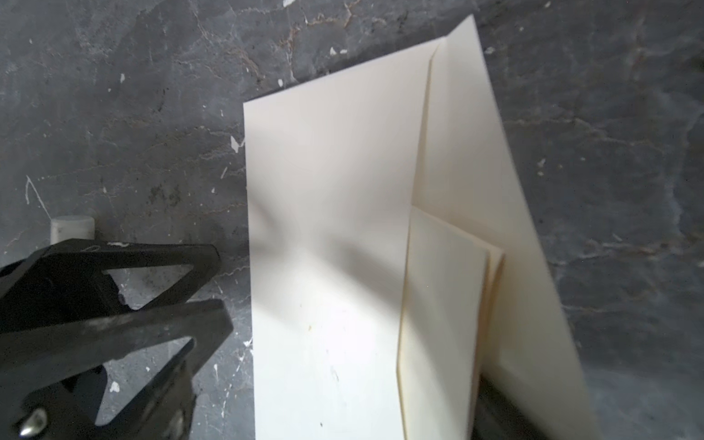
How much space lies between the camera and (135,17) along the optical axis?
0.187m

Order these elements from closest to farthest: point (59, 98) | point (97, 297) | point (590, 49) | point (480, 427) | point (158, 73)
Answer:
point (480, 427), point (590, 49), point (97, 297), point (158, 73), point (59, 98)

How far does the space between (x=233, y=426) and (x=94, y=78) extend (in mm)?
249

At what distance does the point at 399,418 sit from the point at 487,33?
158 mm

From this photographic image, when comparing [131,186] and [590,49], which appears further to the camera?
[131,186]

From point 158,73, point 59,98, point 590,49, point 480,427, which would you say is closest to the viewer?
point 480,427

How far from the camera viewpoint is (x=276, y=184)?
0.528ft

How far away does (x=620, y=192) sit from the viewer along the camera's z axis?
0.382 feet

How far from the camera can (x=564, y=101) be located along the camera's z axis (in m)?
0.118

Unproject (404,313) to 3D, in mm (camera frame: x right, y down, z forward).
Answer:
(22, 39, 143)

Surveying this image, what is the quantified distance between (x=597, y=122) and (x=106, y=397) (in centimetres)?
34.3

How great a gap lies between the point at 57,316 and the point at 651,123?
257 millimetres

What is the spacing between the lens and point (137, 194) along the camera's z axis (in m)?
0.200

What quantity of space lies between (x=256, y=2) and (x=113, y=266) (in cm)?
15.2

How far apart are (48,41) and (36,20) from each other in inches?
1.03

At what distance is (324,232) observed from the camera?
152 mm

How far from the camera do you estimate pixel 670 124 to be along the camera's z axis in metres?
0.111

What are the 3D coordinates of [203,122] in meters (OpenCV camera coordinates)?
(-0.090, -0.055, 0.175)

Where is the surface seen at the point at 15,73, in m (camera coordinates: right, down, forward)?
(-0.308, -0.126, 0.244)

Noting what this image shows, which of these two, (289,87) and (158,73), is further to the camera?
(158,73)

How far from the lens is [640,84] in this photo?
111mm

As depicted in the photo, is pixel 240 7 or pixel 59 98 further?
pixel 59 98

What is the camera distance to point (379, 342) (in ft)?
0.480
